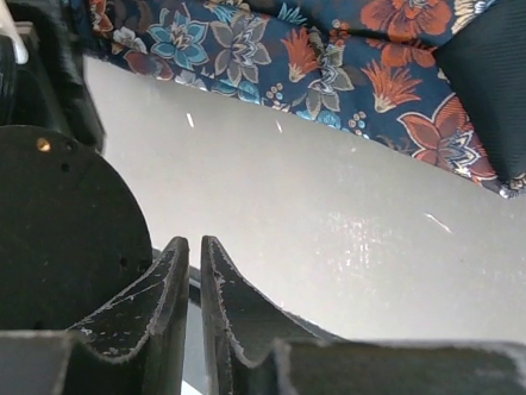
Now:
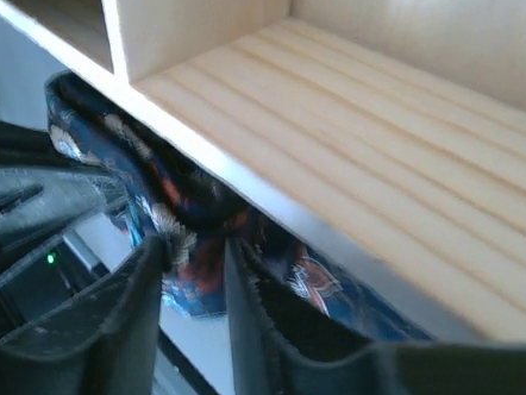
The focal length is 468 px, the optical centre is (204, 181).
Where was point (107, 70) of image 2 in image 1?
out of view
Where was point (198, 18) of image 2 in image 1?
out of view
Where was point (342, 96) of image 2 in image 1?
out of view
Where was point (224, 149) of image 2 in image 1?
out of view
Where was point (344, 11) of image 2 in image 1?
out of view
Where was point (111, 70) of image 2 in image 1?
out of view
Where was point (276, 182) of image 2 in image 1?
out of view
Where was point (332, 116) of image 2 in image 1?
out of view
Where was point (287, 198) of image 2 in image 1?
out of view
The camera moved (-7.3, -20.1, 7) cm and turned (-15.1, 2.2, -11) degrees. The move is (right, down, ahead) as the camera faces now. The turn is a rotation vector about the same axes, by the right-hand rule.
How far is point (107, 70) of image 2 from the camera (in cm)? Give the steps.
Same point in image 1: out of view, so can't triangulate
Depth ≈ 9.2 cm
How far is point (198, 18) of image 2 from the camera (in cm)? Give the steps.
Same point in image 1: out of view, so can't triangulate
Depth ≈ 9.0 cm
